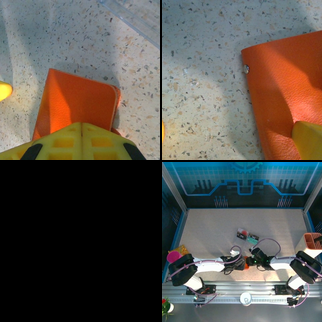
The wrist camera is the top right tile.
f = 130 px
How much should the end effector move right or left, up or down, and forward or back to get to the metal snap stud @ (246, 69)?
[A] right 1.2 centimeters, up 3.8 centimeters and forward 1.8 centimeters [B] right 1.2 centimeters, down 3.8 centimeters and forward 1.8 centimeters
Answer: A
